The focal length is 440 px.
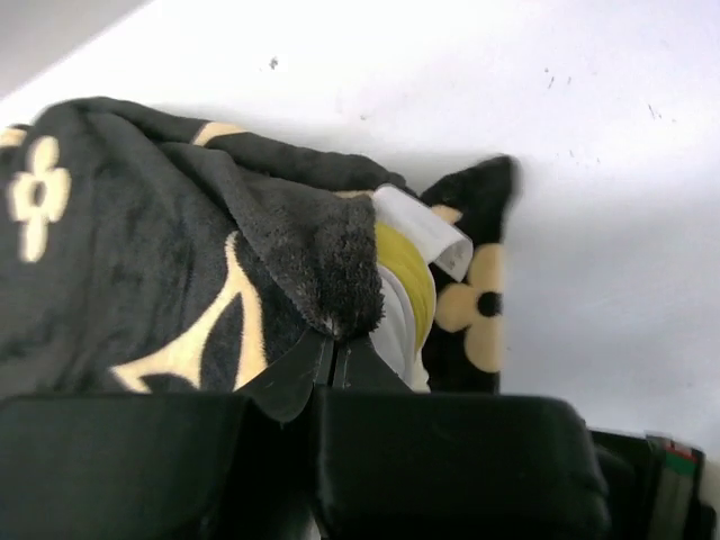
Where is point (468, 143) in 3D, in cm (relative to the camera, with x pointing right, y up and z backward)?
(10.2, 11.9, -40.3)

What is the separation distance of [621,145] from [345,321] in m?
0.355

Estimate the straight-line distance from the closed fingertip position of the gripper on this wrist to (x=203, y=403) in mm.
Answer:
116

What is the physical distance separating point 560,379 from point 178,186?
334 millimetres

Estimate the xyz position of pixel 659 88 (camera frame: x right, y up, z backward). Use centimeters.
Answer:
(25.5, 15.5, -36.4)

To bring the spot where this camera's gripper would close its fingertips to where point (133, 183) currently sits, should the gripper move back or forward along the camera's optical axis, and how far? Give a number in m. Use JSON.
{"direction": "forward", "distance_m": 0.145}

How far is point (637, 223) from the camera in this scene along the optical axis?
1.190 ft

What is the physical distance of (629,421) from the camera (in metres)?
0.355

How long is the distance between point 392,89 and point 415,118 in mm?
38

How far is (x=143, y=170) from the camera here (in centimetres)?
29.0

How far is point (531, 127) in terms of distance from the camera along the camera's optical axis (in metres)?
0.389

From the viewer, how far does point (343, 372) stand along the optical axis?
9.0cm

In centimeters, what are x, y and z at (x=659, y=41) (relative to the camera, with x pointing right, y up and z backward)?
(25.6, 19.6, -36.6)

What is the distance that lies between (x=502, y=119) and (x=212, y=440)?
16.42 inches

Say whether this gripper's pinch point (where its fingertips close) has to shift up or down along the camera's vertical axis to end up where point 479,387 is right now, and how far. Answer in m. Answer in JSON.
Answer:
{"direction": "down", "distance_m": 0.072}

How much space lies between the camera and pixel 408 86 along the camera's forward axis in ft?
1.375

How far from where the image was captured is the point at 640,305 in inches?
14.10

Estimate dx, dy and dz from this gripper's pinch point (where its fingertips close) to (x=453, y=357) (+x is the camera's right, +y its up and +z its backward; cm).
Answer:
(8.1, -5.0, -19.2)

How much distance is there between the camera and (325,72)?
441 millimetres

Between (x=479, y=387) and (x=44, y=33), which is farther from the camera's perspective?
(x=44, y=33)

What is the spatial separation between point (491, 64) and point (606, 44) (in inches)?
3.84

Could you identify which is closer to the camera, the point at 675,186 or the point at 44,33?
the point at 675,186

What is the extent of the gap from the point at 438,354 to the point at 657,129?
0.870ft

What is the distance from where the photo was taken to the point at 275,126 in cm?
45.3

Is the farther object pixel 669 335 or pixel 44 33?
pixel 44 33
